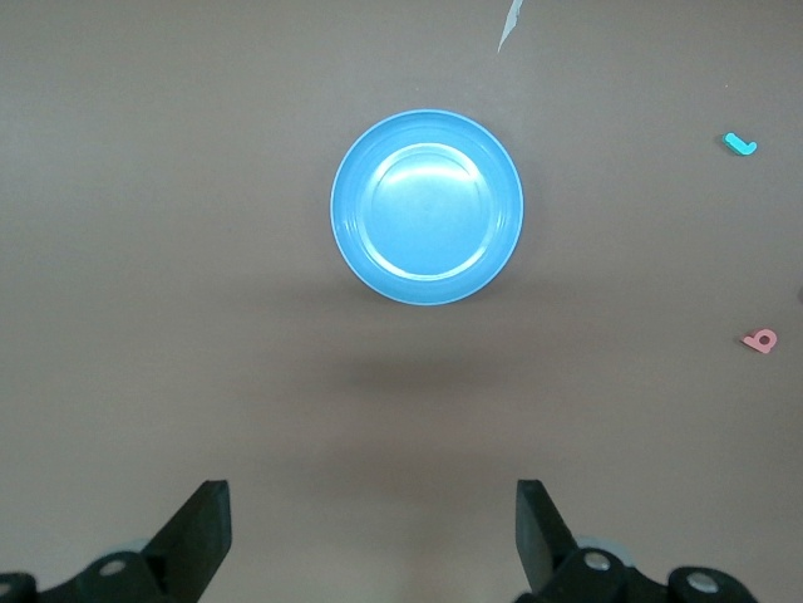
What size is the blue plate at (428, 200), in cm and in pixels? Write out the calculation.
Real size ≈ 19.8 cm
Edge pixels: (427, 109), (427, 304)
Apparent size = 304 - 109 = 195 px
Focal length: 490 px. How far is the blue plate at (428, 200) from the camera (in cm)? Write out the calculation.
Depth = focal length × real size / apparent size = 490 × 19.8 / 195 = 49.8 cm
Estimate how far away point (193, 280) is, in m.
0.549
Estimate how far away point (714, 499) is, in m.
0.579
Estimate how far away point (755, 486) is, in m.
0.573
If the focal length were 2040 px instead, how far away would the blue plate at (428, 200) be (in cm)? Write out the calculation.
Depth = focal length × real size / apparent size = 2040 × 19.8 / 195 = 207.1 cm
